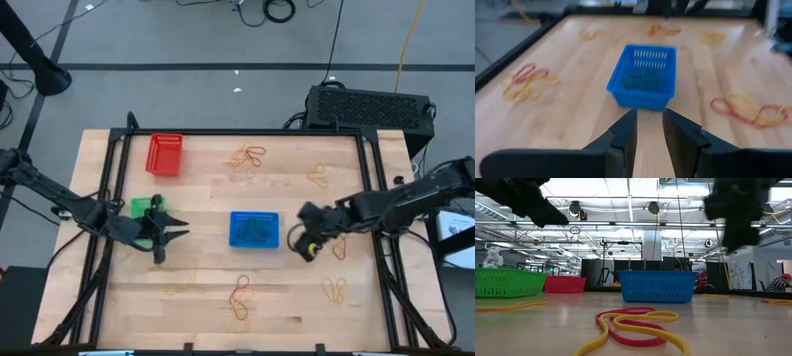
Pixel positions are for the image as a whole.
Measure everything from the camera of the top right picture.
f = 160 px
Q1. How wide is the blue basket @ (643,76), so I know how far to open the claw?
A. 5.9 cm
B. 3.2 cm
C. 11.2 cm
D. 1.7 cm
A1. C.

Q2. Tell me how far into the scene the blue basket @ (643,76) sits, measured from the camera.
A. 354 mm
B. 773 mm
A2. A.

